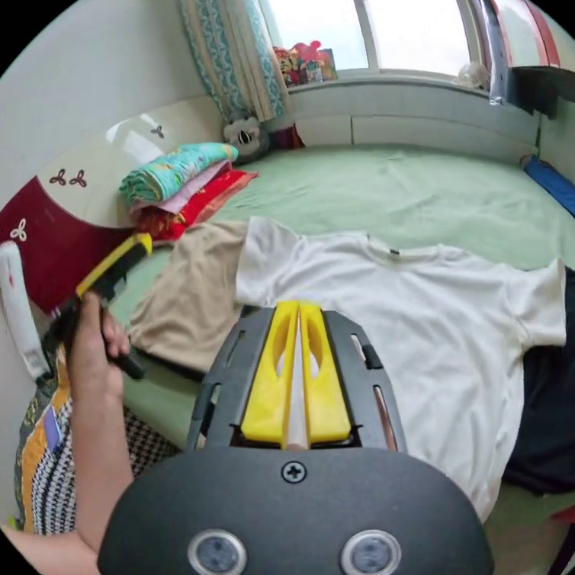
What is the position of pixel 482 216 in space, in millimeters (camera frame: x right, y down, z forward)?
(578, -234, 462)

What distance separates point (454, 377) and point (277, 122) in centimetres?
174.4

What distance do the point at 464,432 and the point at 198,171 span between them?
1.157 meters

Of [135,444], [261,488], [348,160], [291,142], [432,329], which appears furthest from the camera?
[291,142]

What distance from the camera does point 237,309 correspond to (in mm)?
389

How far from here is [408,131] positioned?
104.2cm

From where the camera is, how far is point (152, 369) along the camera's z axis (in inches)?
16.05

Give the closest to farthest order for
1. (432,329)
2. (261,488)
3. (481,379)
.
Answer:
1. (261,488)
2. (481,379)
3. (432,329)

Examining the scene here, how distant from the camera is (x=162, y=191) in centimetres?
71.3

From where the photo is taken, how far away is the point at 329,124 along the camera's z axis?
121.3cm

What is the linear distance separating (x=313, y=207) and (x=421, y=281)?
428 millimetres

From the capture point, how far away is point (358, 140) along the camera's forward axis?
1.221 metres

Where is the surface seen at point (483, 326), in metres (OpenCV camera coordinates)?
(0.327, 0.055, 0.259)

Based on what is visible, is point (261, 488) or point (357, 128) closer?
point (261, 488)

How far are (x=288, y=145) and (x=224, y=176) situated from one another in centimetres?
71.9

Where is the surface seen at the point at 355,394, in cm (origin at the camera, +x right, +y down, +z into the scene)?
(2.3, 3.6, 6.4)

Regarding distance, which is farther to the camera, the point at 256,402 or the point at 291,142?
the point at 291,142

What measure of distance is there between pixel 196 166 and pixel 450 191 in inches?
40.06

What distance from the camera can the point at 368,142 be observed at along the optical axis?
1.207 m

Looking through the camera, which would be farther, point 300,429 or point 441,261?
point 441,261

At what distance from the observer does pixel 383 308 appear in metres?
0.354

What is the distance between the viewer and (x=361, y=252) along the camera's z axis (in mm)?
460

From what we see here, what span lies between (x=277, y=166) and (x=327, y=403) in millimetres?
1324
